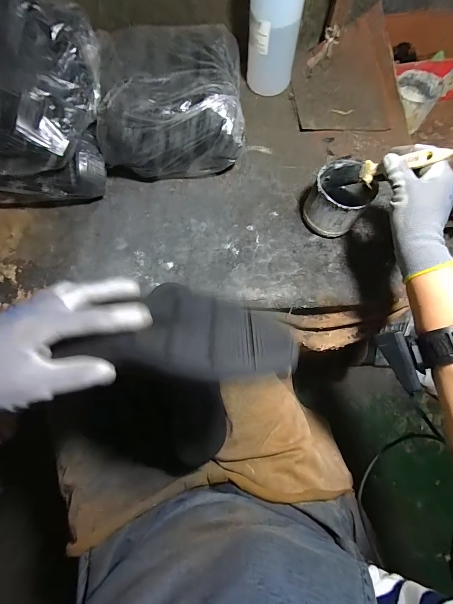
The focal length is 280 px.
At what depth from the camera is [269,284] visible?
0.47 m

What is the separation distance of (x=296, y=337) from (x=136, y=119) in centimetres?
42.8

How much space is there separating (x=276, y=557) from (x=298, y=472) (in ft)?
0.64

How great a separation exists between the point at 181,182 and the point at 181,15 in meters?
0.32

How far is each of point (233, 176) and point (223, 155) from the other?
67 mm

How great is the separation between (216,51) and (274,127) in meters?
0.17

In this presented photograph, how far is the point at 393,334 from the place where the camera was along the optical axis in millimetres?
335

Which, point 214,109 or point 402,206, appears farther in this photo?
point 214,109

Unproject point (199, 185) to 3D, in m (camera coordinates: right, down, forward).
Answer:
(-0.051, -0.222, 0.536)

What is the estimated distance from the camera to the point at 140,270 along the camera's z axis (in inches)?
18.95

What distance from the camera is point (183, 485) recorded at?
448 millimetres

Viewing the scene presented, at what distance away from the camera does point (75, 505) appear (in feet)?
1.38

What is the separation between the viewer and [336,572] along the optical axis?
0.23 m

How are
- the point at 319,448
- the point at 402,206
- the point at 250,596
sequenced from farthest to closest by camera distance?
the point at 319,448
the point at 402,206
the point at 250,596

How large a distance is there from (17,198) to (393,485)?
3.947 ft

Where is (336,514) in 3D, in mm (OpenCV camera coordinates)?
(151, 291, 386)

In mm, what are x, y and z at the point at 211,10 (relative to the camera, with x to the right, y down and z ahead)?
(-30, -560, 543)

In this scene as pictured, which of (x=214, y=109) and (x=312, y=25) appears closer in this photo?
(x=214, y=109)

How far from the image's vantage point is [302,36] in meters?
0.60

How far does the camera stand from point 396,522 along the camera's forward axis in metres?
0.79

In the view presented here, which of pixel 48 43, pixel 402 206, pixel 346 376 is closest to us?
pixel 402 206

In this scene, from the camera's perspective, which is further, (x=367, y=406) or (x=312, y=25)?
(x=367, y=406)

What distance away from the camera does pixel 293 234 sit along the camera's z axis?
1.635 feet
